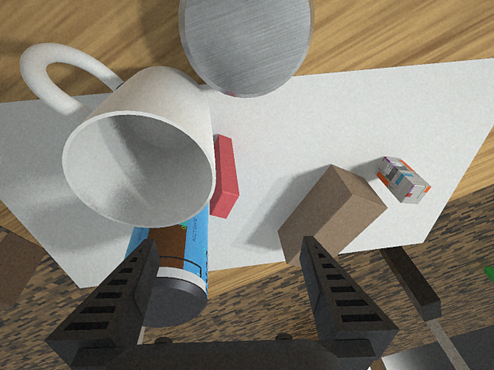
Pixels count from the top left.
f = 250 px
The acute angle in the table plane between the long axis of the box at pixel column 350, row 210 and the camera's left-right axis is 63 degrees.
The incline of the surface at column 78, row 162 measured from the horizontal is 89 degrees.
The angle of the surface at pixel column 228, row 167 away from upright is 0 degrees.
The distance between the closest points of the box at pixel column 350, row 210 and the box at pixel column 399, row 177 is 1.2 cm.
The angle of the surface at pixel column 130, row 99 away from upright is 1 degree.
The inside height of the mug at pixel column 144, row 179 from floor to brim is 9.2 cm.
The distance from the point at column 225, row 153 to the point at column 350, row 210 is 13.2 cm.
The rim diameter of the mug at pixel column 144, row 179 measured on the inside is 7.4 cm.
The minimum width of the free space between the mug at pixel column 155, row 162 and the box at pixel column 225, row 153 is 0.9 cm.
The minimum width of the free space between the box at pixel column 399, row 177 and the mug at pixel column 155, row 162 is 18.7 cm.
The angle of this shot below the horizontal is 51 degrees.
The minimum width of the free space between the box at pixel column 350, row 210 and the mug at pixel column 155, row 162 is 13.4 cm.
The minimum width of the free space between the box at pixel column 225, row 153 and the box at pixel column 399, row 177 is 16.6 cm.
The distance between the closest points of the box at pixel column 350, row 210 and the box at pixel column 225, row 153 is 11.0 cm.
